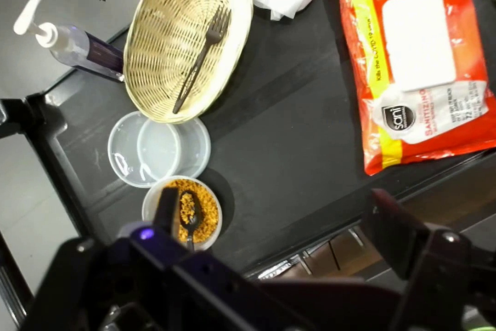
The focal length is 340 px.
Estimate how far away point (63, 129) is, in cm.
57.5
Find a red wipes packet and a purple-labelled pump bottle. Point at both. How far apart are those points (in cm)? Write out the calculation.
Red wipes packet: pixel (421, 115), depth: about 40.5 cm
Purple-labelled pump bottle: pixel (86, 51), depth: about 40.7 cm
Gap across the image: about 41.1 cm
Depth gap = 40.7 - 40.5 = 0.2 cm
Distance = sqrt(gap across the image^2 + depth gap^2) = sqrt(41.1^2 + 0.2^2) = 41.1 cm
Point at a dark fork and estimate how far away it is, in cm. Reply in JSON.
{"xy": [201, 60], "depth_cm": 48.4}
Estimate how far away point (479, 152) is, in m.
0.426
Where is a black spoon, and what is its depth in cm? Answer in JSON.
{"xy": [197, 214], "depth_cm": 49.8}
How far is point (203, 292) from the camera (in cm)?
8.2
